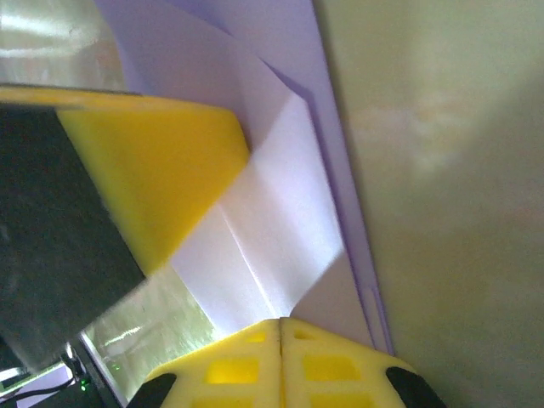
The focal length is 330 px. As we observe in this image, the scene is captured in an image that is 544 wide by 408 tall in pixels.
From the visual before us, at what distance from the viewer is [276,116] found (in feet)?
0.255

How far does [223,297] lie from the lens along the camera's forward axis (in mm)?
117

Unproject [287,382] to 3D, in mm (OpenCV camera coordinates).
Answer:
(2, 33, 60)

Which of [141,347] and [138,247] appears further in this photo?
[141,347]

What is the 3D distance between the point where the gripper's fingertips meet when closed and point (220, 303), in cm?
3.5

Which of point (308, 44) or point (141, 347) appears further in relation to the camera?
point (141, 347)

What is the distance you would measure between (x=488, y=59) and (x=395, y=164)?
2.1cm

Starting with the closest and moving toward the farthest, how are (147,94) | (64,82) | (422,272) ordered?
(422,272), (147,94), (64,82)

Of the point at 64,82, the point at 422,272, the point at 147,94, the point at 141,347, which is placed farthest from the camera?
the point at 141,347

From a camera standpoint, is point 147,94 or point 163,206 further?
point 147,94

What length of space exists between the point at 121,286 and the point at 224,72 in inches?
2.27

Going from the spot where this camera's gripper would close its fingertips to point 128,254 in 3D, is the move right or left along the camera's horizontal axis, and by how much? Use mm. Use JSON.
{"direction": "left", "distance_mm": 30}

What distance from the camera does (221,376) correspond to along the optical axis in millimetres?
72

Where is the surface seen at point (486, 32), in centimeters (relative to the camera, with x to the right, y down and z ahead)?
(2.9, -2.4, 4.5)

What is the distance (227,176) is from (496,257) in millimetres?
57

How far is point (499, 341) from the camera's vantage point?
0.054 meters

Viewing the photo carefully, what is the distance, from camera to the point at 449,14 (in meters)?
0.048

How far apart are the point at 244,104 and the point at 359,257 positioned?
4.7 cm

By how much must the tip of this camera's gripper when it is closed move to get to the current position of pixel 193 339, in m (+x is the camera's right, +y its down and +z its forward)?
(-0.038, 0.024, 0.055)

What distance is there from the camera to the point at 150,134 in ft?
0.207

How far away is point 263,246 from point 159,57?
0.070m

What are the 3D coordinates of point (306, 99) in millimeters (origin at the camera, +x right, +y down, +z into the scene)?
(7, -22, 70)

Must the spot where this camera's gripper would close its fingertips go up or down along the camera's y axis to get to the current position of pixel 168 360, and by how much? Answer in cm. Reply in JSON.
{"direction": "down", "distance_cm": 5.0}

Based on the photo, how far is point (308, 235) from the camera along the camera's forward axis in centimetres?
8.0

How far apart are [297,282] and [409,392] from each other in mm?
37

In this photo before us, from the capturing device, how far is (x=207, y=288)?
0.125 metres

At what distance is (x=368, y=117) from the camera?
6.1 cm
